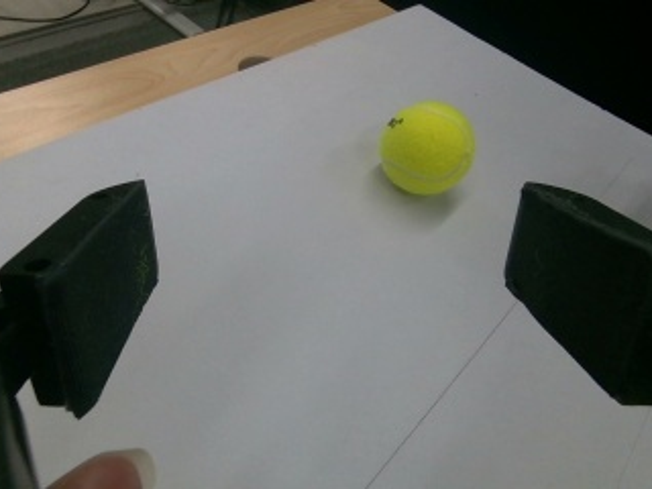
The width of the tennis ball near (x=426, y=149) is 0.065 m.
